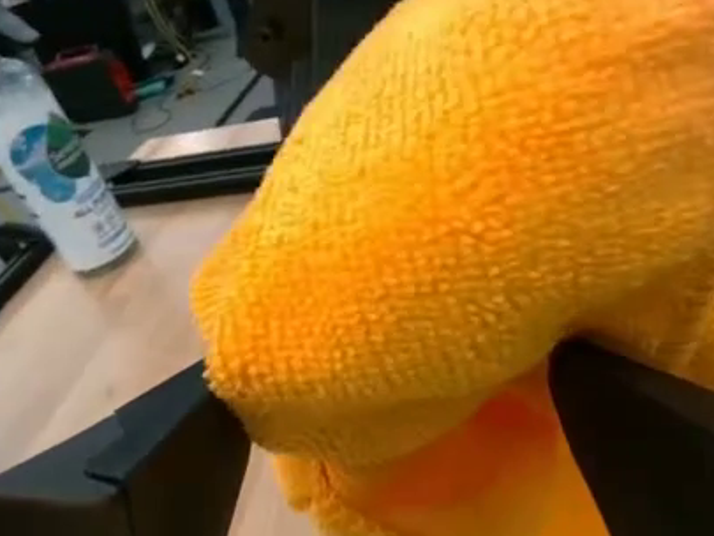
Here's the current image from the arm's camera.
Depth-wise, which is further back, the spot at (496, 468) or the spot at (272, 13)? The spot at (272, 13).
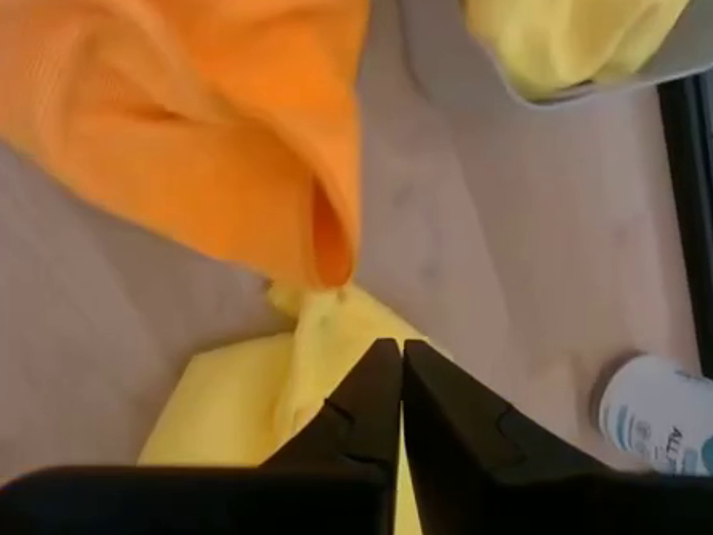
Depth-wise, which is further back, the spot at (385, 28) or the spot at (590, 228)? The spot at (590, 228).
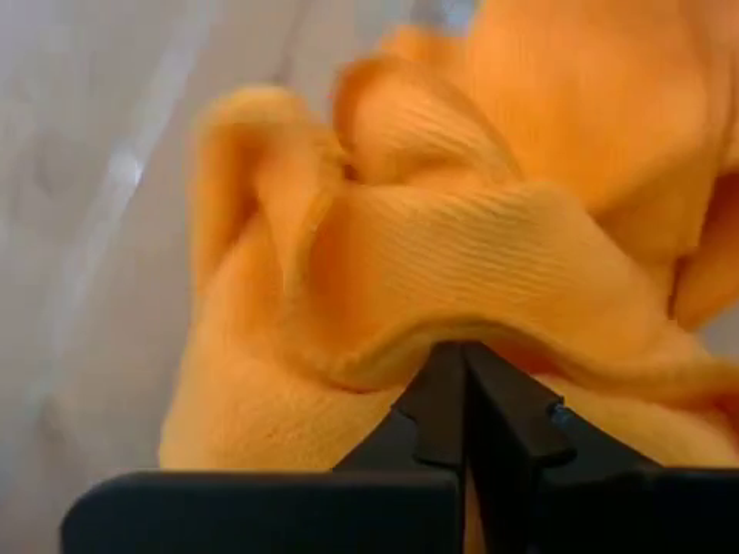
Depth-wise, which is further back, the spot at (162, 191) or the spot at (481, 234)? The spot at (162, 191).
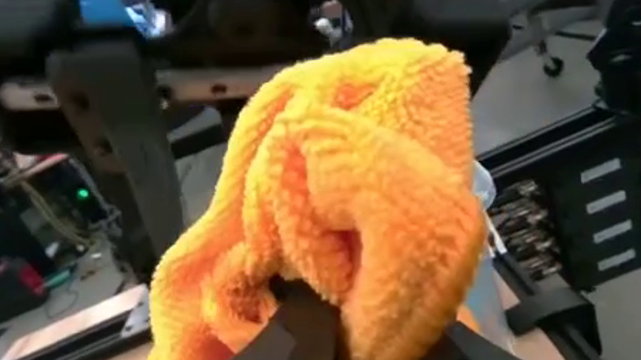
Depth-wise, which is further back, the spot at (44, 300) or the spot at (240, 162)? The spot at (44, 300).
